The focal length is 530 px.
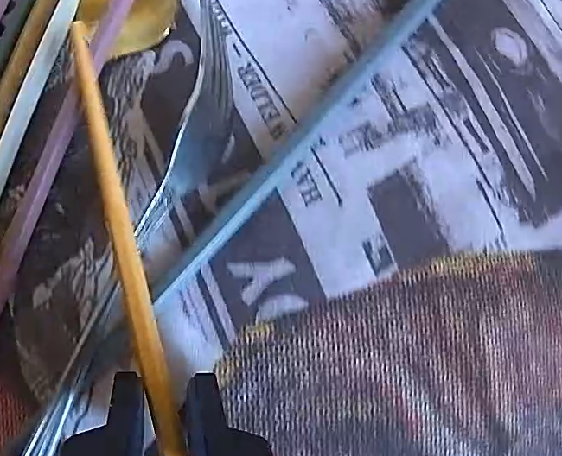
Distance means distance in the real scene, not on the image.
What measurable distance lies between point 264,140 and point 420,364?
71 millimetres

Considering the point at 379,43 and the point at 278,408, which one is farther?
the point at 379,43

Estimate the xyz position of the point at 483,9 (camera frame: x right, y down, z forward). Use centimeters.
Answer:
(7.0, -7.1, 15.8)

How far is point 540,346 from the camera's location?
0.131m

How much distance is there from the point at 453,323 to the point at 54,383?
0.104 meters

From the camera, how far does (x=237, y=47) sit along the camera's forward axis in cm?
15.0

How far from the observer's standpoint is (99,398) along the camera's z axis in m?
0.123

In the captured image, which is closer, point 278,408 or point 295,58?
point 278,408

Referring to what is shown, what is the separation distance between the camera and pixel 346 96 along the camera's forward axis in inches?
5.63

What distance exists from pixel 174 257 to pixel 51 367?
1.69 inches

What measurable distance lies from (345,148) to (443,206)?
0.101ft

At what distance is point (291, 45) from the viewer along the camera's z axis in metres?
0.151

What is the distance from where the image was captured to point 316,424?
124mm

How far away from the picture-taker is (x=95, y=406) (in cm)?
12.2

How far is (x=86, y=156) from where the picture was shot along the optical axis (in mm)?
139

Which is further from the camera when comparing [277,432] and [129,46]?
[129,46]

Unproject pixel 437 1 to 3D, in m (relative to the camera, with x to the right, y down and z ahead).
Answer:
(0.054, -0.072, 0.157)

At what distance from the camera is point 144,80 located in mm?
145

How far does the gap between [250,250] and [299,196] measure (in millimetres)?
19

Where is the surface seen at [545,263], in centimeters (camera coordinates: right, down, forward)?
(7.6, 0.9, 13.8)

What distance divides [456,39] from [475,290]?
3.02 inches
